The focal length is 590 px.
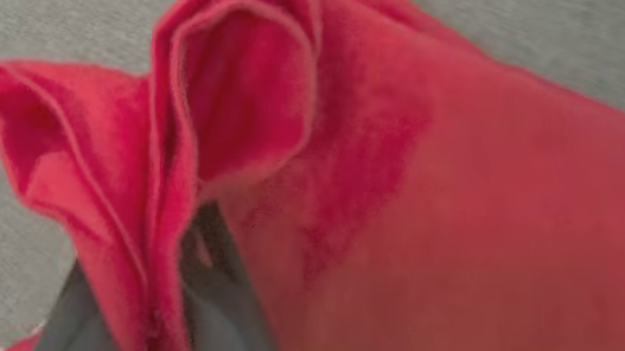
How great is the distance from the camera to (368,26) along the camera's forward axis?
16.4 centimetres

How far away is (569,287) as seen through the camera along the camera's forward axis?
153 mm

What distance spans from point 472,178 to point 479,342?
1.47 inches

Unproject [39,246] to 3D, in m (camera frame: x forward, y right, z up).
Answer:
(0.186, -0.090, -0.025)

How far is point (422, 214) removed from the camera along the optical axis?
0.16m

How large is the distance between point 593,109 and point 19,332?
0.18m

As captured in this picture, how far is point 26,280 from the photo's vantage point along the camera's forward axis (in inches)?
7.29

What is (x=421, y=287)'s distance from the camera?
0.518 feet

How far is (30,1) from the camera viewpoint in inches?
7.94

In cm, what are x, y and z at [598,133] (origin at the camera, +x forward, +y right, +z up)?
(16.0, 6.6, 1.1)

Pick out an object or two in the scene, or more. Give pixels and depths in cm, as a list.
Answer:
- garment (460,231): 15.9 cm

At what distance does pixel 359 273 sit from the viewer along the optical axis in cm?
16.0

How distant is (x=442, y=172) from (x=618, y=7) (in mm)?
73

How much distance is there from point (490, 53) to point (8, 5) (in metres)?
0.17

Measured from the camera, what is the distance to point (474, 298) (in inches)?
6.14
